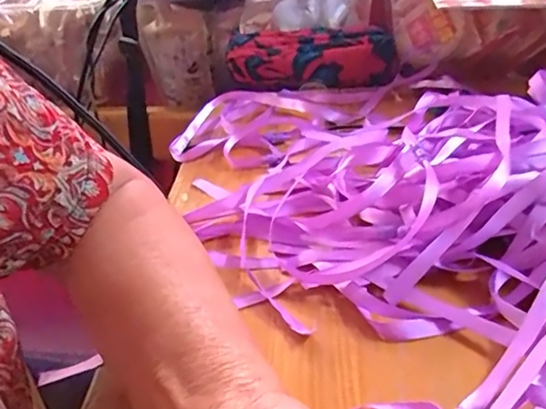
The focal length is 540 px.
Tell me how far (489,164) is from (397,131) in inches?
6.28

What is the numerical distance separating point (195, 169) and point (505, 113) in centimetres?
25.5

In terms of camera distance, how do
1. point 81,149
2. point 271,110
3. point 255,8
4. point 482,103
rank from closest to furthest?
point 81,149 < point 482,103 < point 271,110 < point 255,8

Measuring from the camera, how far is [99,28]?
0.61 metres

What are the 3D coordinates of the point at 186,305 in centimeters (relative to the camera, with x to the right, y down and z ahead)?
(-3.6, 4.2, 22.6)

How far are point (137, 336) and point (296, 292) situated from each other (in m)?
0.12

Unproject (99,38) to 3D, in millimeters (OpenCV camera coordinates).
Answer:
(-199, -190, 619)

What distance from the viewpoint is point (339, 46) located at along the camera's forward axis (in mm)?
579

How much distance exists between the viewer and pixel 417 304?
298 mm

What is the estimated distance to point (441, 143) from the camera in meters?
0.38

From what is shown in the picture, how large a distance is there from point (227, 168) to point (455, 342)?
0.824 ft

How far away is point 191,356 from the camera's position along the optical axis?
7.82 inches

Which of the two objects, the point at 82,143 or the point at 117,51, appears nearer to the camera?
the point at 82,143

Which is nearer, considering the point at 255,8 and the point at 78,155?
the point at 78,155

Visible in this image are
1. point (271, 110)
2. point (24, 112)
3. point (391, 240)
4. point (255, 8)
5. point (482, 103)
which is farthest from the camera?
point (255, 8)

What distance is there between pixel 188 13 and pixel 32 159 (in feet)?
1.32

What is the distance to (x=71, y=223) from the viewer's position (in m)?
0.28

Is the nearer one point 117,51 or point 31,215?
point 31,215

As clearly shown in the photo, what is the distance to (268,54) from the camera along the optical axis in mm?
565

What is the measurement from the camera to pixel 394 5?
2.004 ft

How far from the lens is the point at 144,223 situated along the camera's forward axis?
278mm

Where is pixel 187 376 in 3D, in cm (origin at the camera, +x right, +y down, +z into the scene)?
(-3.0, 6.2, 19.3)

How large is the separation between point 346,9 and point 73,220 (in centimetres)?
46.9
